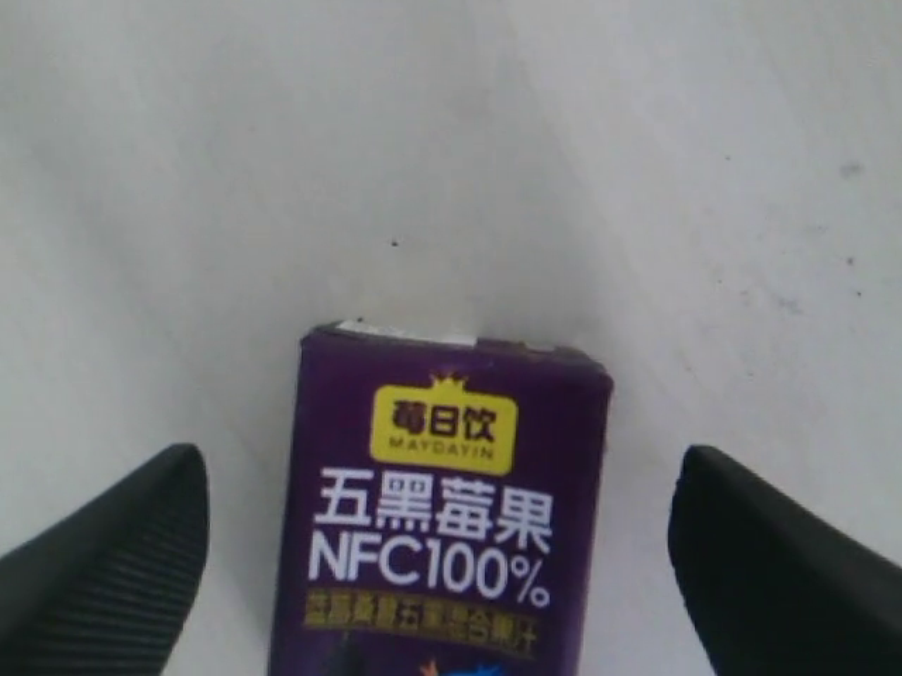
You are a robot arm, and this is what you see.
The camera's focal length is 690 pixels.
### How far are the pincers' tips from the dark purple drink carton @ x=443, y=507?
1.2 cm

